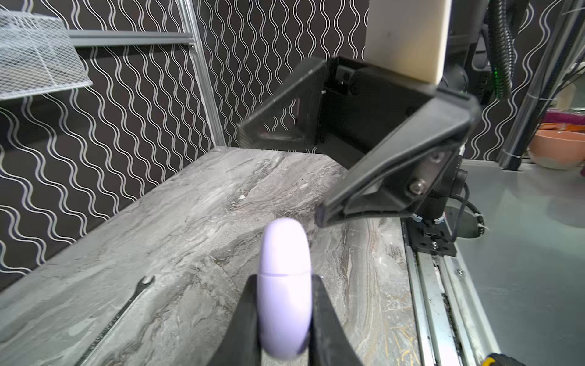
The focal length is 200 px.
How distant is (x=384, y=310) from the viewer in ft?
0.997

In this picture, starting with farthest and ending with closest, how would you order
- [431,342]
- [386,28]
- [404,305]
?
[404,305], [431,342], [386,28]

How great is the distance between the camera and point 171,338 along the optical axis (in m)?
0.297

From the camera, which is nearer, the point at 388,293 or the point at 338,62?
the point at 338,62

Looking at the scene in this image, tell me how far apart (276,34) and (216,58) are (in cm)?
27.0

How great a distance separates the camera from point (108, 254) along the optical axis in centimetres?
44.0

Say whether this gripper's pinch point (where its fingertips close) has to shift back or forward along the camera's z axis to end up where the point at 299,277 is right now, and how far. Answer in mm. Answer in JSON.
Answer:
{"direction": "back", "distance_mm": 24}

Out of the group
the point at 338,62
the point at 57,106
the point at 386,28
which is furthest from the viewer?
the point at 57,106

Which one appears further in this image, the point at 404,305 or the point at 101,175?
the point at 101,175

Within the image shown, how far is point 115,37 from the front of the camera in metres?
0.530

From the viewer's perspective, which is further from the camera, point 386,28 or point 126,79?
point 126,79

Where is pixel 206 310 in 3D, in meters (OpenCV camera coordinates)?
(-0.130, 0.207, 0.326)

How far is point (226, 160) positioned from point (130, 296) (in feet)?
1.604

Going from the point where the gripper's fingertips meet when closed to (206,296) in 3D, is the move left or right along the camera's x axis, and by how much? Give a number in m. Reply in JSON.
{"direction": "left", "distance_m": 0.137}

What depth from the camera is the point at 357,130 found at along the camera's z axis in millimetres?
147

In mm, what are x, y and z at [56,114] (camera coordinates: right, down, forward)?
(-530, -121, 469)

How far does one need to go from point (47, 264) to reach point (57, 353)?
23.0 centimetres

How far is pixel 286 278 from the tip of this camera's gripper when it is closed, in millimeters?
30

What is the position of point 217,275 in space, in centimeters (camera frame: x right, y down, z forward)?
(-12.8, 17.9, 37.5)

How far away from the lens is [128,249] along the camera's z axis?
0.447 m

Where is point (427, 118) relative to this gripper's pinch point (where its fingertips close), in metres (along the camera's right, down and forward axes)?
(0.066, -0.074, 0.001)

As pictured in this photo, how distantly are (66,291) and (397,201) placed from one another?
0.567 meters

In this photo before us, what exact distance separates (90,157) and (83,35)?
0.882 ft

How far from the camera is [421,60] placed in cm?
11.2

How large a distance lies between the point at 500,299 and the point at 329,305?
39.5 centimetres

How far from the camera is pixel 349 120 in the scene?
15.1cm

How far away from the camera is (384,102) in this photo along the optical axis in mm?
123
